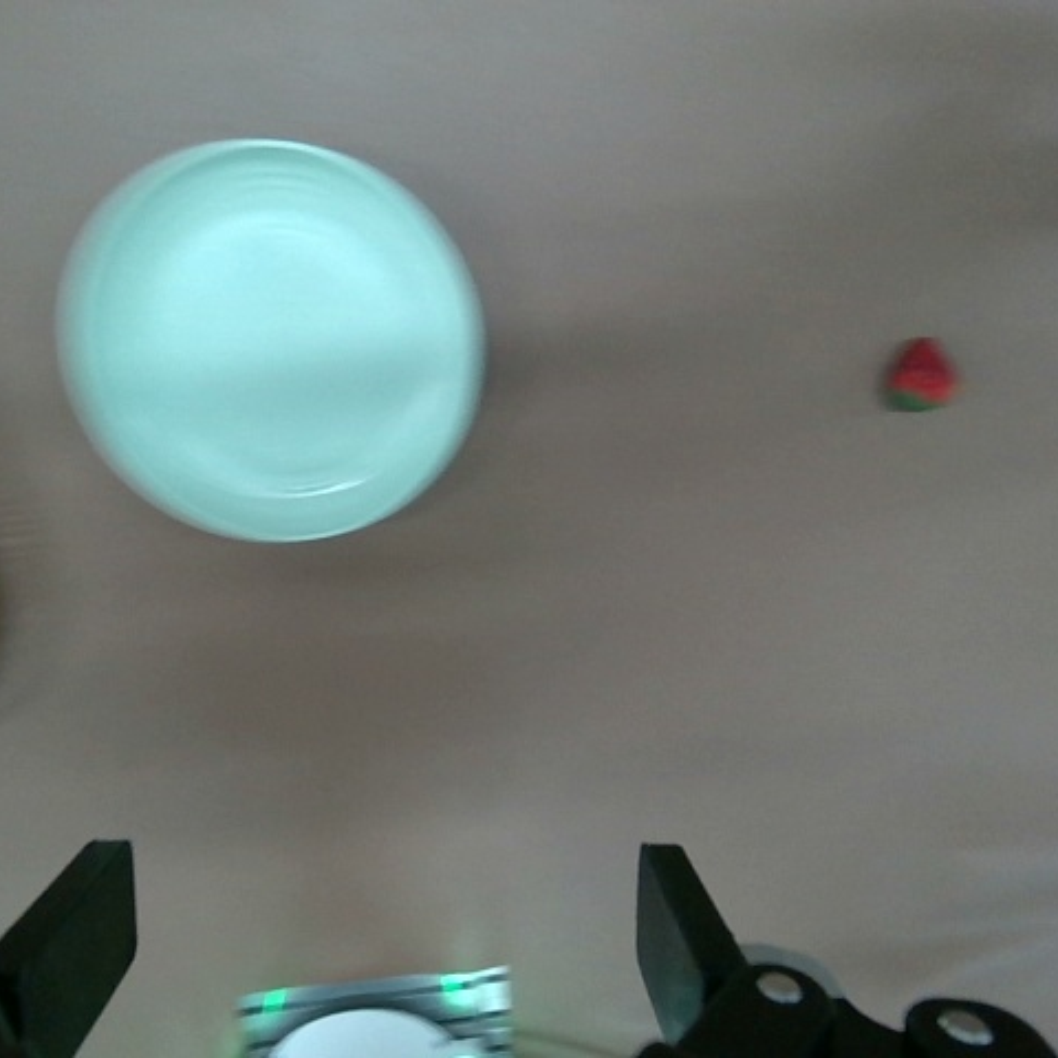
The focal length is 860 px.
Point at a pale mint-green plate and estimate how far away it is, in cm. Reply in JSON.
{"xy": [272, 309], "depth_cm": 43.4}
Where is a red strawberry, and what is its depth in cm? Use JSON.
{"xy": [924, 375], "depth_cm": 46.6}
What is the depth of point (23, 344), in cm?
43.8
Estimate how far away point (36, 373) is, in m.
0.444
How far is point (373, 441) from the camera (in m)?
0.460
